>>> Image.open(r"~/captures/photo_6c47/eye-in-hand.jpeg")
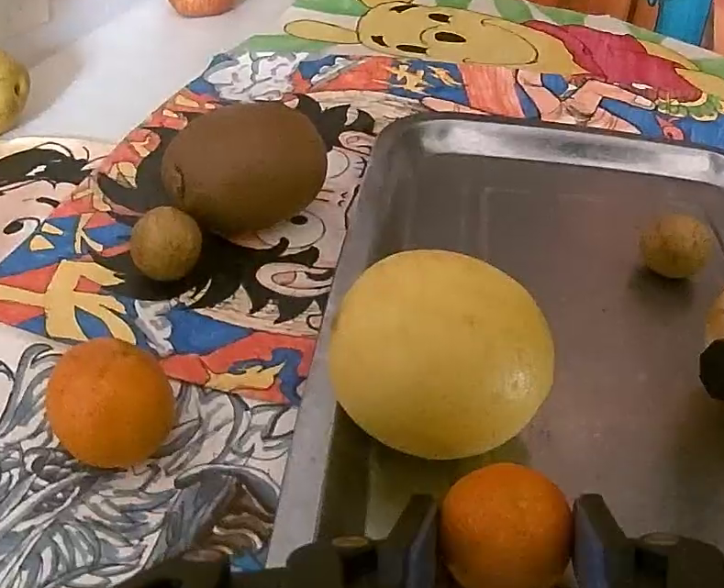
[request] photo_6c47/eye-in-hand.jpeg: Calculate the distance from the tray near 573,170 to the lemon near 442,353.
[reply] 197 mm
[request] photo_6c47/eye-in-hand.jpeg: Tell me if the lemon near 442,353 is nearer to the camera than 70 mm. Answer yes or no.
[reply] no
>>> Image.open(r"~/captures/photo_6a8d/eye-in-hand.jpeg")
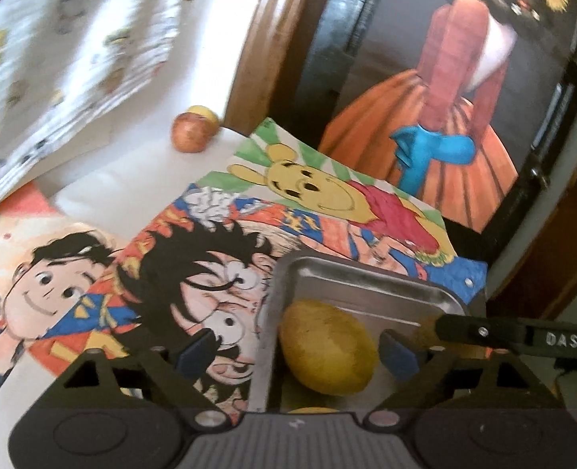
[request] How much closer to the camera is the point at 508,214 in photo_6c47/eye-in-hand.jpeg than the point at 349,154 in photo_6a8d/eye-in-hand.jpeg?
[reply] 450 mm
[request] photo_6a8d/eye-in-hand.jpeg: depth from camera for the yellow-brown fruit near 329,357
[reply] 151 mm
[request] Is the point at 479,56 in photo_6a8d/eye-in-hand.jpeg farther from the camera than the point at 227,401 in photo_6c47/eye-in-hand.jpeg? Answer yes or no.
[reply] yes
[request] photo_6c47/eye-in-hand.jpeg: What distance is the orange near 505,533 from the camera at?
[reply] 131 mm
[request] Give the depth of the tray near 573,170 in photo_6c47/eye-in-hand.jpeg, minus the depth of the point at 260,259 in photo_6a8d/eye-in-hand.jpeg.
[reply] 53 mm
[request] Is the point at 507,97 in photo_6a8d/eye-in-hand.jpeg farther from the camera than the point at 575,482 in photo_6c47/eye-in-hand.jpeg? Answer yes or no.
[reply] yes
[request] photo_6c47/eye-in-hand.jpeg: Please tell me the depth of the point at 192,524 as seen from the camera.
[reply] 167 mm
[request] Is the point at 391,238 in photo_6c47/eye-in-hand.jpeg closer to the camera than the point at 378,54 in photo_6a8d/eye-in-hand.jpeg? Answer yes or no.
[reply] yes
